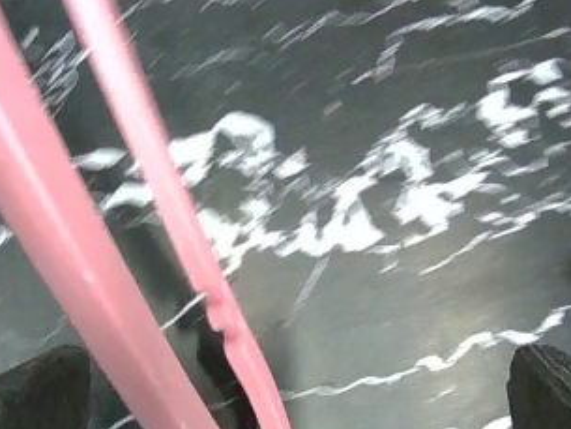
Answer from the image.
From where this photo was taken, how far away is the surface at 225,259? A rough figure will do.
Around 0.27 meters.
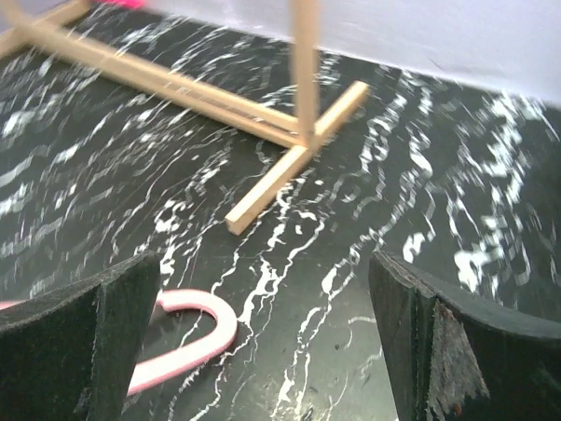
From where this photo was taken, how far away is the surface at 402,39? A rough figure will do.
Around 0.52 meters.
